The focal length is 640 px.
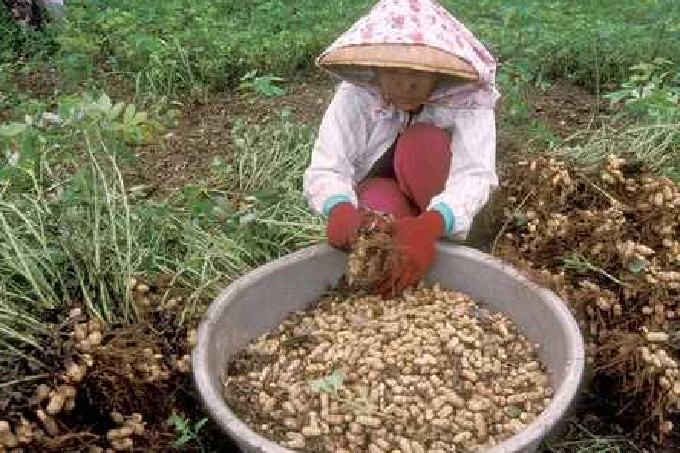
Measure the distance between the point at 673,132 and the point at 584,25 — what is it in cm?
200

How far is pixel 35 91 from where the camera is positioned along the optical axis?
3.88m

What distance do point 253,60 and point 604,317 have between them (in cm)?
254

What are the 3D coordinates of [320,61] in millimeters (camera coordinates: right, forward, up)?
(-53, 1805, 464)

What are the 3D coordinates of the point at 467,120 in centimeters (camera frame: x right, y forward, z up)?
(38, 190, 32)

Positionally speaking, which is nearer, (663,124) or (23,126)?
(23,126)

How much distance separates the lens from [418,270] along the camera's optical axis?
5.74 feet

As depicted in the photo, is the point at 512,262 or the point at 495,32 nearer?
the point at 512,262

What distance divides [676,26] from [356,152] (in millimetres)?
2257

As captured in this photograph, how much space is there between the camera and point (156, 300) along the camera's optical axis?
1636mm

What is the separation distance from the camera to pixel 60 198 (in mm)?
1829

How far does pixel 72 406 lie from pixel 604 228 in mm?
1394

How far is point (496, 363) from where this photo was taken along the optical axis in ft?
5.45

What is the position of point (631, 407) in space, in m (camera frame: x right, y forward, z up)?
(0.77, 1.65, -0.48)

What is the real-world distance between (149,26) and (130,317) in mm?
3157

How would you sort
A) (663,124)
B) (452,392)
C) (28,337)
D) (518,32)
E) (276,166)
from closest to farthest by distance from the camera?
(28,337) < (452,392) < (663,124) < (276,166) < (518,32)

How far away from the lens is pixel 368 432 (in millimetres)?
1480

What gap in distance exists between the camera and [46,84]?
12.9ft

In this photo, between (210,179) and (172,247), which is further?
(210,179)

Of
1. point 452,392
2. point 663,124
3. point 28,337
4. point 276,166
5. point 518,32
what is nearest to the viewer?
point 28,337

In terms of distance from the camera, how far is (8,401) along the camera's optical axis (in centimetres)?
117

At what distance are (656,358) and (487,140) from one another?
0.76 meters

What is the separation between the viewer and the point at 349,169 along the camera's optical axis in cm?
203
